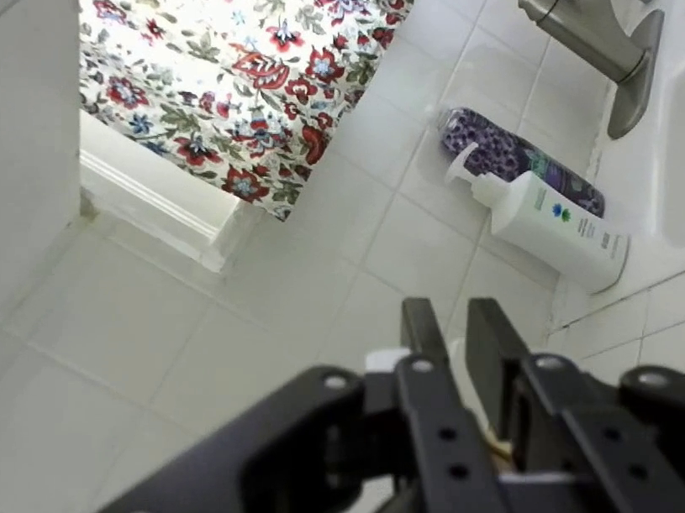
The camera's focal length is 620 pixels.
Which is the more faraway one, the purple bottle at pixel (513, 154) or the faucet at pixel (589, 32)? The faucet lies farther out.
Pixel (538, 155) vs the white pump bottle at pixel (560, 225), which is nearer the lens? The white pump bottle at pixel (560, 225) is in front.
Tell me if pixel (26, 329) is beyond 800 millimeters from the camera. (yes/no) no
